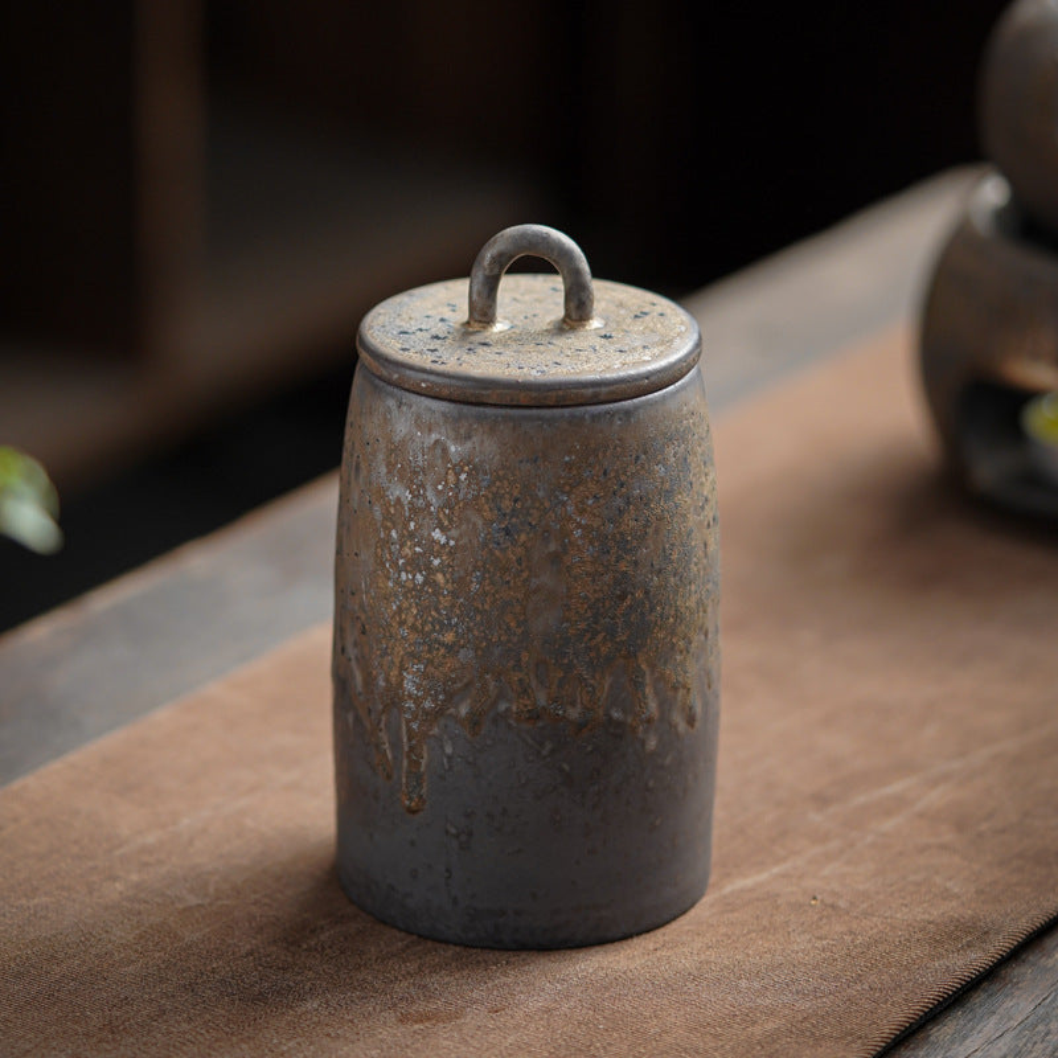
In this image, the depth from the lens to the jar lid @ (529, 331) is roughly 596 mm.
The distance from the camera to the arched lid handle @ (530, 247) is 585 mm.
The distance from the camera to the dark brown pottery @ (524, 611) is 585 mm.
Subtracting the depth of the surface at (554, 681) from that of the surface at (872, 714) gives 142 mm.
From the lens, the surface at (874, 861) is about 662 mm away.
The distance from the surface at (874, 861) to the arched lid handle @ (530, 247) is 185 mm.
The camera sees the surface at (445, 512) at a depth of 582 mm.
